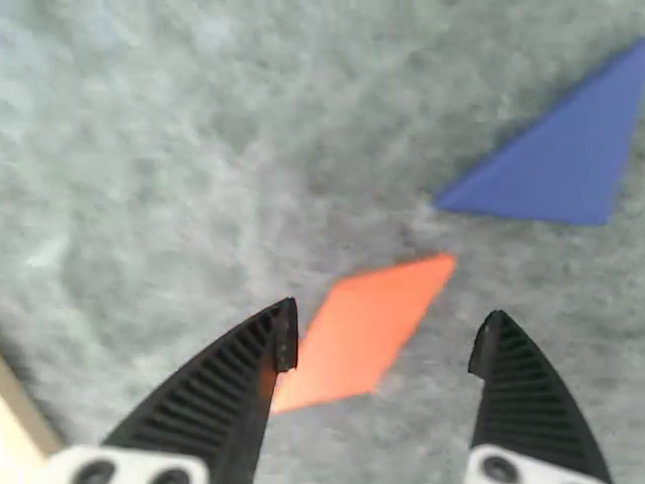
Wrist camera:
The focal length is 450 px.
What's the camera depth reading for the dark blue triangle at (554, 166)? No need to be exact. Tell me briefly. Approximately 12 cm.
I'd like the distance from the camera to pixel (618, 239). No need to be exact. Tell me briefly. About 14 cm.
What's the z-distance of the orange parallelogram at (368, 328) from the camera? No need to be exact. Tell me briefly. Roughly 14 cm.
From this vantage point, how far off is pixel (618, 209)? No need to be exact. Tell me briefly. About 13 cm.
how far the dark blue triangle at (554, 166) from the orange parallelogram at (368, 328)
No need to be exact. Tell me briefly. approx 7 cm
